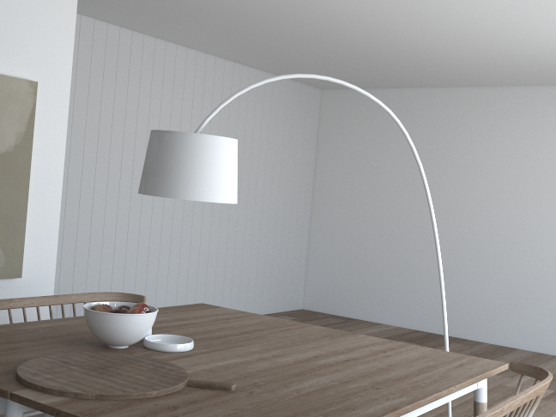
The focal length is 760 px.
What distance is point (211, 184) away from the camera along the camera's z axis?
10.7 ft

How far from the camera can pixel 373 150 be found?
9.30 metres

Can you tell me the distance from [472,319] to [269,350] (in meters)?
5.65

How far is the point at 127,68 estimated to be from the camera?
696 cm

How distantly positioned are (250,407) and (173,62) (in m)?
5.52

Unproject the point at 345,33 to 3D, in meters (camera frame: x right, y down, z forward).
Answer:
(0.56, -1.48, 6.41)

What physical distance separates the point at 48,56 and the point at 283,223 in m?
4.89

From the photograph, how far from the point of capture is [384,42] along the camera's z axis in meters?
6.63

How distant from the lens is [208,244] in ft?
26.6

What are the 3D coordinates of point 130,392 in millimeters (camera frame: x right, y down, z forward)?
(-472, 592, 2434)

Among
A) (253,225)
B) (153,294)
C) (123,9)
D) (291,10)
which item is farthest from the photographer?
(253,225)

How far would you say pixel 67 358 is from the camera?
2822mm

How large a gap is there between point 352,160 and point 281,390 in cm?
694

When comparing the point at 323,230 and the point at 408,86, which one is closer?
the point at 408,86

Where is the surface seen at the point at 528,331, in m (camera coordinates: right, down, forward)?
(2.69, 1.32, 8.18)

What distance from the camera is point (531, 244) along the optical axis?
8.19m

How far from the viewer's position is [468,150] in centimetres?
862

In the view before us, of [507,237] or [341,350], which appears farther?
[507,237]

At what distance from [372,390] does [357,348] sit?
775 mm

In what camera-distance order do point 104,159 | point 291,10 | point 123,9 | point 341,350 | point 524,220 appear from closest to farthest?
1. point 341,350
2. point 291,10
3. point 123,9
4. point 104,159
5. point 524,220

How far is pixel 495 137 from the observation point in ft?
27.7

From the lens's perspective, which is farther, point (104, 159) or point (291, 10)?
point (104, 159)

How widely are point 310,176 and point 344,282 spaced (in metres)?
1.42
